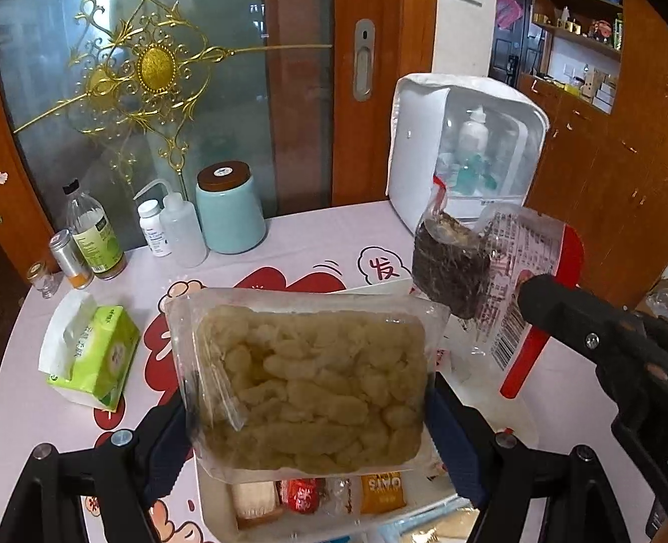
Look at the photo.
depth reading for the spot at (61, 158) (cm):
37.3
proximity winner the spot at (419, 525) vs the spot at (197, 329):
spot at (197, 329)
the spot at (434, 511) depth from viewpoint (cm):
21.6
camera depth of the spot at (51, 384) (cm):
24.9
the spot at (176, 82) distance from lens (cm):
38.5
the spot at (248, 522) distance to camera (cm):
21.7
